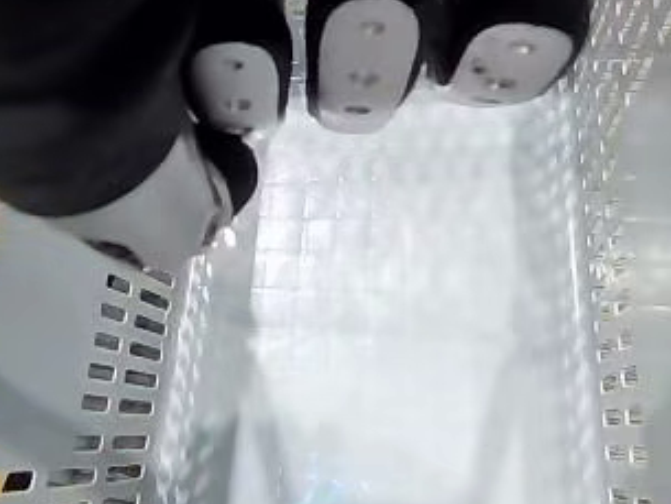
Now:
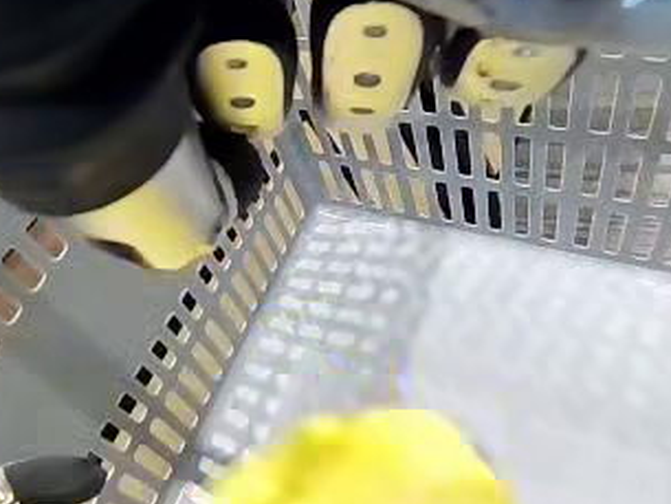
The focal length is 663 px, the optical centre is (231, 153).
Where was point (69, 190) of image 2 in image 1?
on the gripper
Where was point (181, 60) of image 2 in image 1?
on the gripper
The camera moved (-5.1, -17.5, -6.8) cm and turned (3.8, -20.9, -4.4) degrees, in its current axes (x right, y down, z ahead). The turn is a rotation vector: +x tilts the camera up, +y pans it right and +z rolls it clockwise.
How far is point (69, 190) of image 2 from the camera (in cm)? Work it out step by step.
Same point in image 1: it moves with the camera, so can't triangulate
Estimated depth: about 8.0 cm
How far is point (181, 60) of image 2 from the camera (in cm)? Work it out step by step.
Same point in image 1: it moves with the camera, so can't triangulate
Estimated depth: about 7.4 cm
